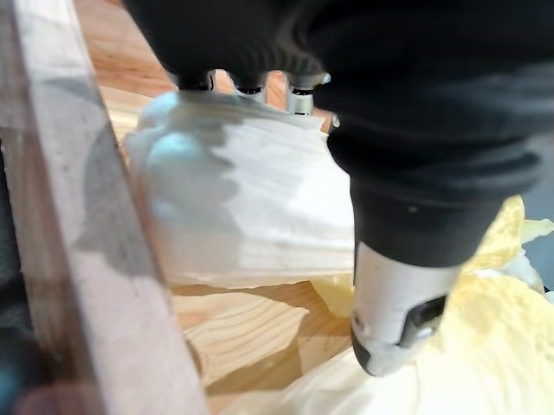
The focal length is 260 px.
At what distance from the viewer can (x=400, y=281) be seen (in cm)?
7.0

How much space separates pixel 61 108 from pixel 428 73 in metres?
0.104

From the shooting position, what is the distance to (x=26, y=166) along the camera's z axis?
89mm

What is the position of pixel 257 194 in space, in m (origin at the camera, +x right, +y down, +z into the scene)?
(-0.011, -0.009, 0.108)

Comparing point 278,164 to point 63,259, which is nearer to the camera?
point 63,259

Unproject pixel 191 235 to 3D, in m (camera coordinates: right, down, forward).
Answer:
(-0.035, 0.008, 0.099)

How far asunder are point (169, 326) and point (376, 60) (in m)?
0.084

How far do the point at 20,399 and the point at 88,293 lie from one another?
4.6 centimetres

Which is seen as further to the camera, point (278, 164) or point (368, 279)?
point (278, 164)

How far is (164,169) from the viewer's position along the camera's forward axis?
0.099 m

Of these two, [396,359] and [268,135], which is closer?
[396,359]

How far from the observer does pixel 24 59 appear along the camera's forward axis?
0.081m

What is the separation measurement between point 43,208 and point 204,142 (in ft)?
0.188

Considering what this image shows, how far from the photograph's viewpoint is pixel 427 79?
0.153ft

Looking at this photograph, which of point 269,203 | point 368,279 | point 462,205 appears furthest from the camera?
point 269,203

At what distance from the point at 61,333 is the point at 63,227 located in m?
0.036

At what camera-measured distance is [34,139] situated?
79mm

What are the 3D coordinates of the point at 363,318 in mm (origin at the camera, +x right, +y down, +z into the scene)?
(24, 32, 81)

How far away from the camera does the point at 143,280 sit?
0.247 ft

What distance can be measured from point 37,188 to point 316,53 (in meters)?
0.094

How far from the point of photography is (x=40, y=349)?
87 millimetres

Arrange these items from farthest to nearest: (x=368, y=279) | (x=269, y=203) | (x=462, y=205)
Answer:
(x=269, y=203) → (x=368, y=279) → (x=462, y=205)

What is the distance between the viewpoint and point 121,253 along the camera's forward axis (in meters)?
0.076
